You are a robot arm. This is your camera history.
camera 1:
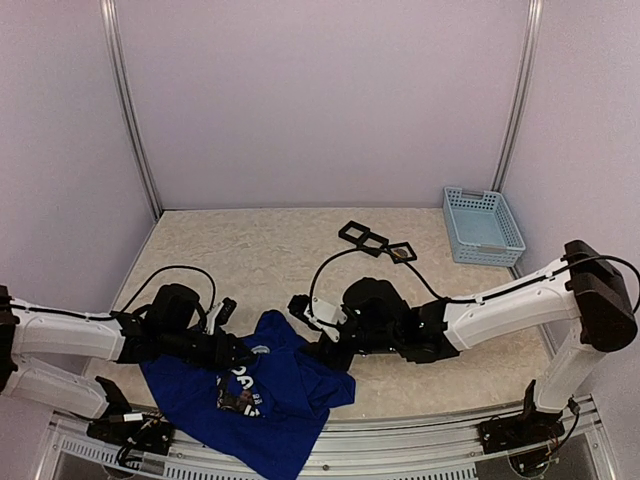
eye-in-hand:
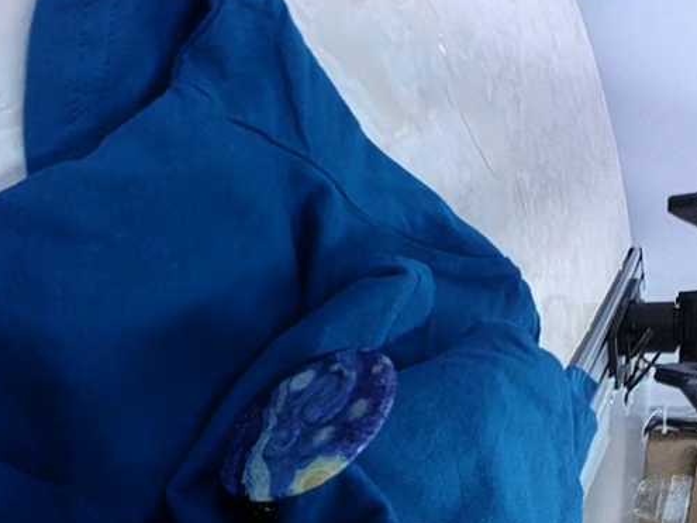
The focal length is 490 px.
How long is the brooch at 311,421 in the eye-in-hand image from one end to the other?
Roughly 4.5 centimetres.
